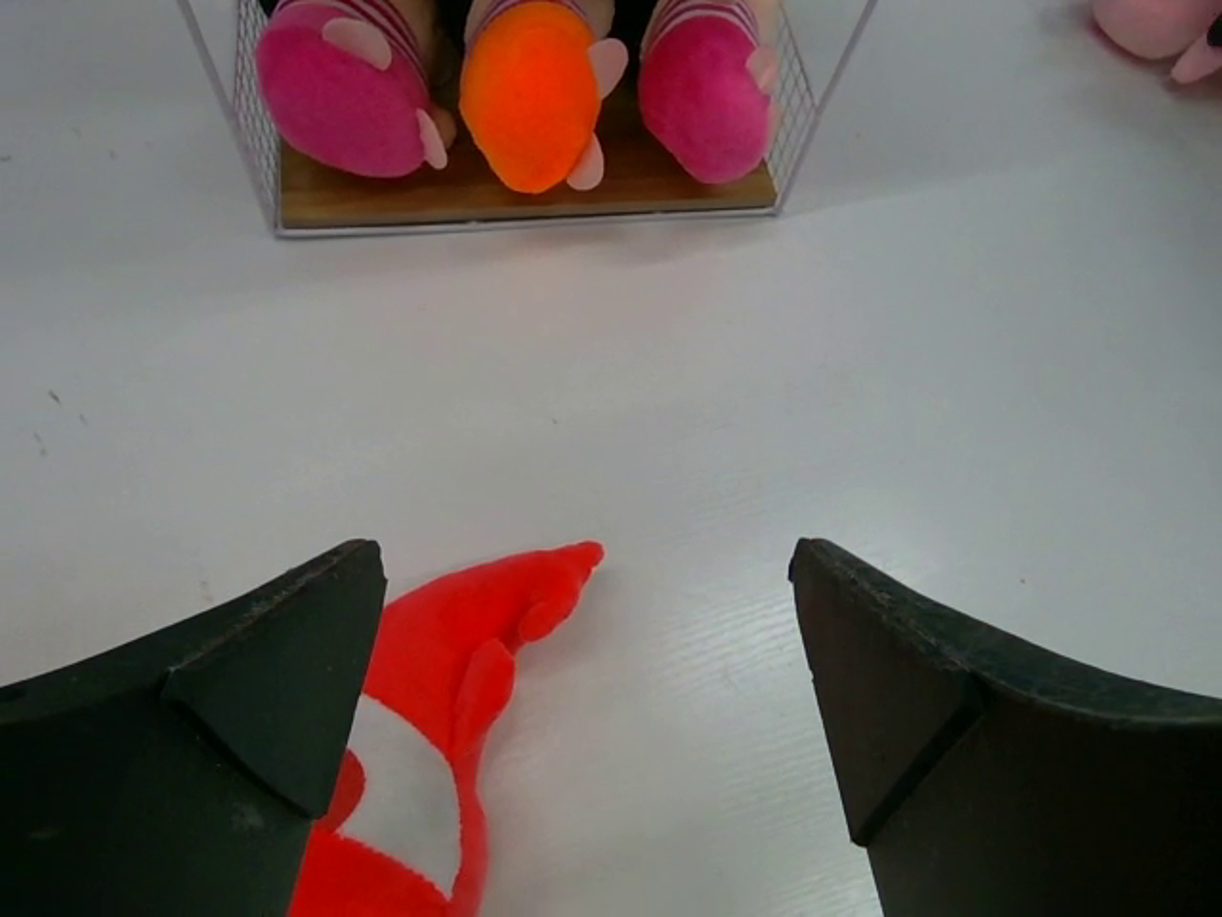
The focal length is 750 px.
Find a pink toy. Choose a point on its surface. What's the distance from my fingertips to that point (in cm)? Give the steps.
Where the fingertips would meet: at (587, 551), depth ≈ 14.9 cm
Pink toy: at (340, 65), depth ≈ 33.3 cm
Forward = object depth - fingertip depth = 33.3 - 14.9 = 18.4 cm
Right of the fingertips ≈ -11.8 cm
Down from the fingertips ≈ -19.8 cm
Distance = √(forward² + right² + down²) = √(18.4² + (-11.8)² + (-19.8)²) = 29.5 cm
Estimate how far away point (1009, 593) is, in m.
0.384
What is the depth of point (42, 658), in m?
0.313
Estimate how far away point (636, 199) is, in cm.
44.3
